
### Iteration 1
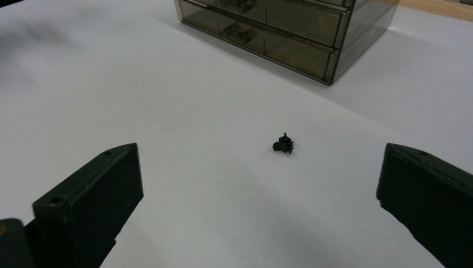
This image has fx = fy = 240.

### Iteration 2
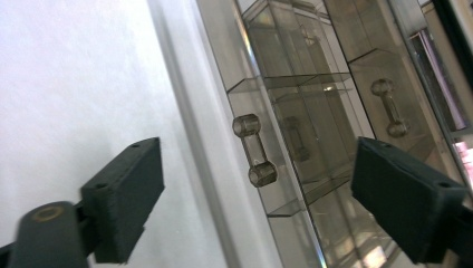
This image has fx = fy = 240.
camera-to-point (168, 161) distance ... 14 cm
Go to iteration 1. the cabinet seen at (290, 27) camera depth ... 22 cm
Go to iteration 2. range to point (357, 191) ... 9 cm
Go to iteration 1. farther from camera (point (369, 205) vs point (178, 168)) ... point (178, 168)
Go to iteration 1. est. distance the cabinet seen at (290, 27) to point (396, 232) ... 18 cm
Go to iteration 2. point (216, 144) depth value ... 16 cm
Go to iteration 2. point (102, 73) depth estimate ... 13 cm
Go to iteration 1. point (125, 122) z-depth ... 22 cm
